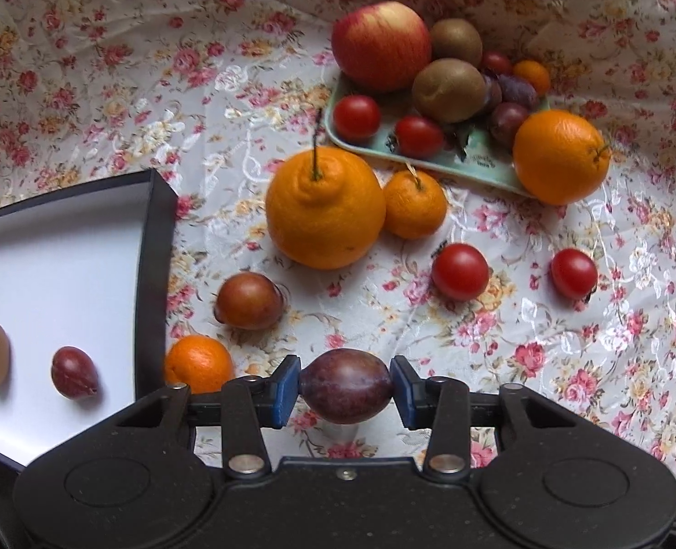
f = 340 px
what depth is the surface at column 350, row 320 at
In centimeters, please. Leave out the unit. 20.3
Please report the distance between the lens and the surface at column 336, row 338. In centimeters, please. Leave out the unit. 20.0
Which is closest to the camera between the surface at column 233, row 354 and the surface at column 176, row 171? surface at column 233, row 354
